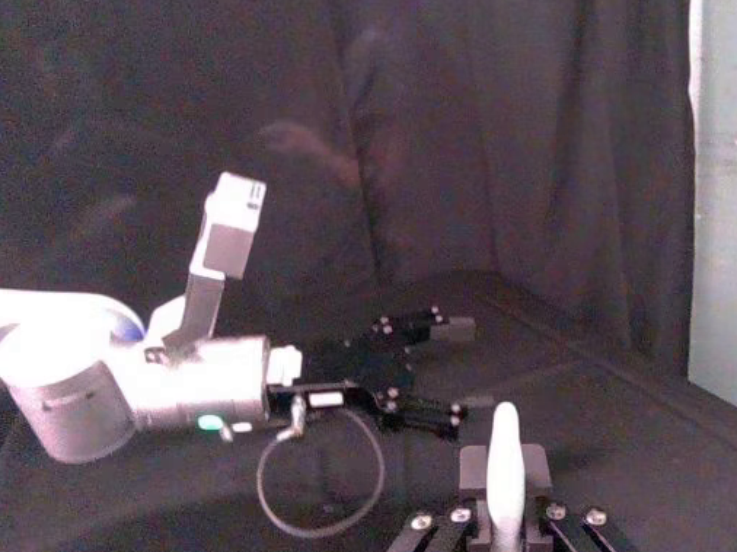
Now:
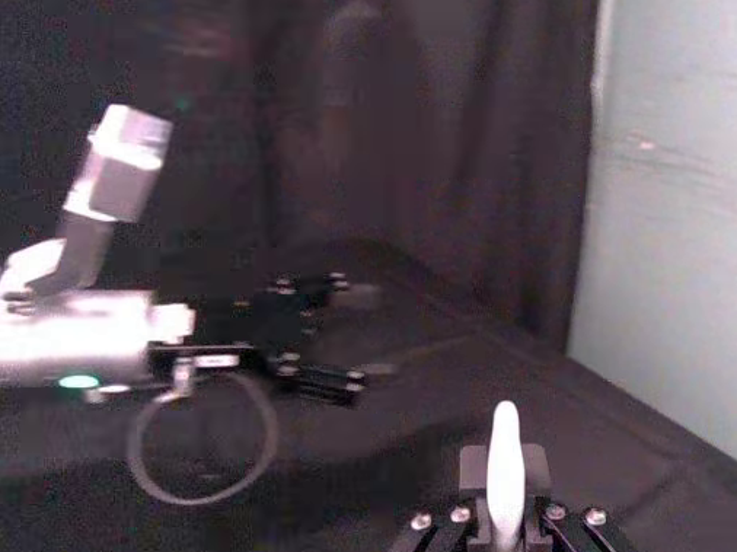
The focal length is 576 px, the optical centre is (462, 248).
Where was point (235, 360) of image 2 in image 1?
[342, 398]
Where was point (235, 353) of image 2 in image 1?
[341, 391]
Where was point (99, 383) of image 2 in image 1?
[226, 425]
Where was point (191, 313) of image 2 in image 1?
[301, 356]
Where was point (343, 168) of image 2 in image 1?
[440, 202]
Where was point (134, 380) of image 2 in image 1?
[256, 421]
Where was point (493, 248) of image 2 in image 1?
[597, 268]
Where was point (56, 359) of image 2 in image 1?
[189, 404]
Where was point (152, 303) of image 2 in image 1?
[266, 348]
